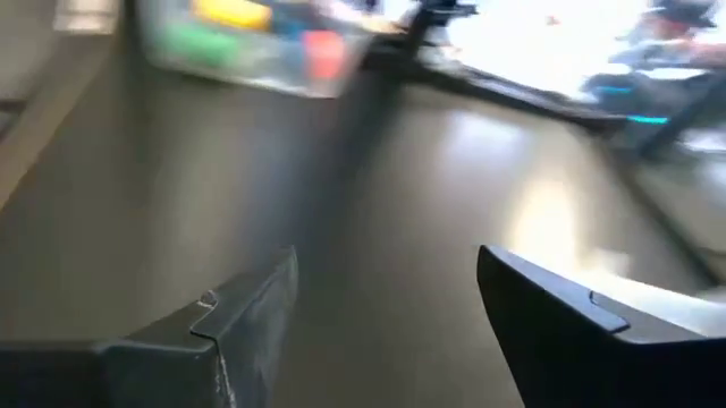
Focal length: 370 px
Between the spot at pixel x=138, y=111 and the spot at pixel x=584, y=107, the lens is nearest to the spot at pixel x=138, y=111.
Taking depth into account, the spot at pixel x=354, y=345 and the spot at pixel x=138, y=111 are 26.1 centimeters apart.
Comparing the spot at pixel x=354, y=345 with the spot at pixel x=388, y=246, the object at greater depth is the spot at pixel x=388, y=246.
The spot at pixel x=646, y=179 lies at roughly 61.7 centimeters from the camera.
